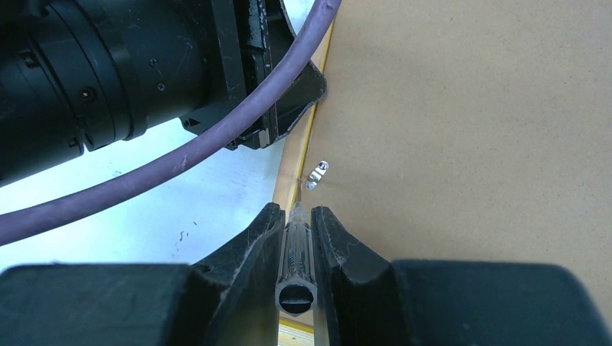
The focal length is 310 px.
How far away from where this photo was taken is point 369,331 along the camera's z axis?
0.040m

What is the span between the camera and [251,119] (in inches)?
4.01

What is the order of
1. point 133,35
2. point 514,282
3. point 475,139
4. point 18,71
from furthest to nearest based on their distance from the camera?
point 475,139 > point 133,35 > point 18,71 > point 514,282

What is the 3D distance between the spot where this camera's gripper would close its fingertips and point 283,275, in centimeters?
5.5

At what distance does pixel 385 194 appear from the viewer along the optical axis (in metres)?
0.231

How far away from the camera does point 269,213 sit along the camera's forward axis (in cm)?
12.5

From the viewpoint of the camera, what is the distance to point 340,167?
23.8 centimetres

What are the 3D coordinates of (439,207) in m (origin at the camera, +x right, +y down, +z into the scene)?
(0.097, 0.025, 0.223)

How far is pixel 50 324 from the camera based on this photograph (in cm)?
2.9

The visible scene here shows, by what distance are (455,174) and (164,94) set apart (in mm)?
193

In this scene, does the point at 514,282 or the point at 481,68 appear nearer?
the point at 514,282

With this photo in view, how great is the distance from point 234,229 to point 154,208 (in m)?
0.076

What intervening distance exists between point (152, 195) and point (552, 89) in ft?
1.042

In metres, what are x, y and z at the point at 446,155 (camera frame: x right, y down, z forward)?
(0.103, -0.012, 0.224)

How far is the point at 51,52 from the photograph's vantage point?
0.317 feet

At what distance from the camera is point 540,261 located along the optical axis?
0.209 metres

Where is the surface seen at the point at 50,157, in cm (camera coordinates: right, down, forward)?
(-8.8, -0.5, 10.7)

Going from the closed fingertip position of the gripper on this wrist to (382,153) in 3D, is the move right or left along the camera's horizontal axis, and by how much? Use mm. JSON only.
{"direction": "right", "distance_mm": 61}

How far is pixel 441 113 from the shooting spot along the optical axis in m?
0.226

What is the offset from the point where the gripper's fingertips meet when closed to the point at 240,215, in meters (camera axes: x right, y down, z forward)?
(-0.048, 0.016, 0.104)

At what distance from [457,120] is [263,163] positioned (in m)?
0.149

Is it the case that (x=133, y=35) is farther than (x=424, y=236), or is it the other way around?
(x=424, y=236)

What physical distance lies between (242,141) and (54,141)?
0.074m

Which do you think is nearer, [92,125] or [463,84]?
[92,125]

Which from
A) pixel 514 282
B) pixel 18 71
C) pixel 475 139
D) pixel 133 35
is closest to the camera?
pixel 514 282

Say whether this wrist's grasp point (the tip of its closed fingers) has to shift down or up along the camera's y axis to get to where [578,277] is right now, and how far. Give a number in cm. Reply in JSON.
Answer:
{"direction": "down", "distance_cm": 5.1}

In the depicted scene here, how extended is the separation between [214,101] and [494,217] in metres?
0.198
